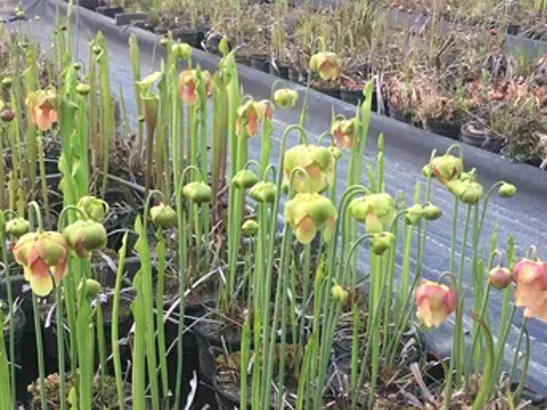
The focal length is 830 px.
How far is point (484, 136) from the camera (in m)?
3.605
